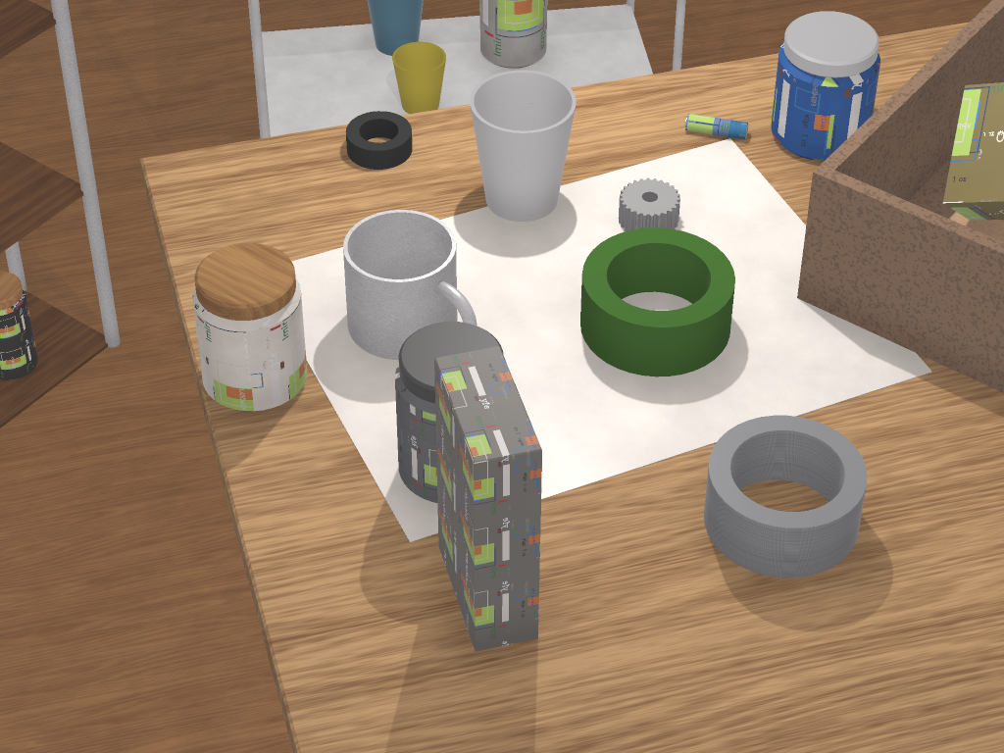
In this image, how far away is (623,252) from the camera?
164.0cm

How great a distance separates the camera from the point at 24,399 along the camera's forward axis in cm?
293.5

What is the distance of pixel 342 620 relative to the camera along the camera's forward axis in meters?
1.442

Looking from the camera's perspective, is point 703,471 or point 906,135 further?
point 906,135

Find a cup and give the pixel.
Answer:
(522,156)

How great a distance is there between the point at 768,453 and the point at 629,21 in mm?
1619

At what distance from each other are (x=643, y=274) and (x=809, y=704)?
0.402 metres

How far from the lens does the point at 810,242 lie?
1633 mm

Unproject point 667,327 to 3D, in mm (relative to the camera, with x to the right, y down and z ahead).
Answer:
(117, -34, 1578)

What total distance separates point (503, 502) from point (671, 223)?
17.79 inches

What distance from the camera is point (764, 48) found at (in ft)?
11.602

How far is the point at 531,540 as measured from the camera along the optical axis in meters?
1.364

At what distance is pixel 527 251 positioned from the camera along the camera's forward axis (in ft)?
5.618

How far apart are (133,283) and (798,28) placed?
155.3 cm

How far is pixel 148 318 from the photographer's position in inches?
120.53

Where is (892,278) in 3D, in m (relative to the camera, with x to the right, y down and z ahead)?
(0.282, -0.070, 1.603)

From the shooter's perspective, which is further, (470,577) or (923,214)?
(923,214)

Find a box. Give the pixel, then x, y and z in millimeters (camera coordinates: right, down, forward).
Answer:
(488, 497), at (-8, 72, 1327)
